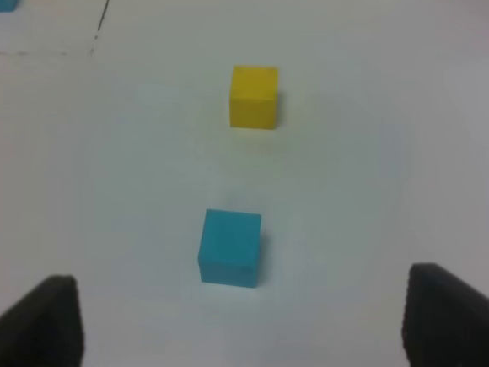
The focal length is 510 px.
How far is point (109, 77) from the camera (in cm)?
50.1
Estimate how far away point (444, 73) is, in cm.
49.4
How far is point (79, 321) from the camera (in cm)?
11.9
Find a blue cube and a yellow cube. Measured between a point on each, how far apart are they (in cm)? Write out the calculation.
Blue cube: pixel (230, 247), depth ≈ 34.1 cm
Yellow cube: pixel (254, 97), depth ≈ 42.9 cm
Gap in the image plane ≈ 11.5 cm
Depth gap = 42.9 - 34.1 = 8.8 cm
Total distance = √(gap in the image plane² + depth gap²) = √(11.5² + 8.8²) = 14.5 cm
